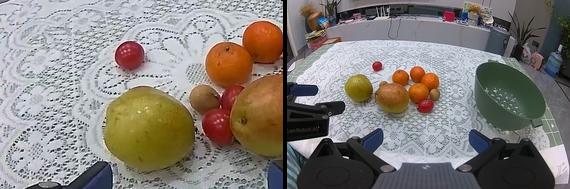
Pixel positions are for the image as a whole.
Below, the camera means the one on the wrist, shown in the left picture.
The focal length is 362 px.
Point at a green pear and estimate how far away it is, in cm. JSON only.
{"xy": [148, 127], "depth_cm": 25.7}
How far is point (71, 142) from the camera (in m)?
0.321
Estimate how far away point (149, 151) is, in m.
0.258
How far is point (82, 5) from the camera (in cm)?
52.6
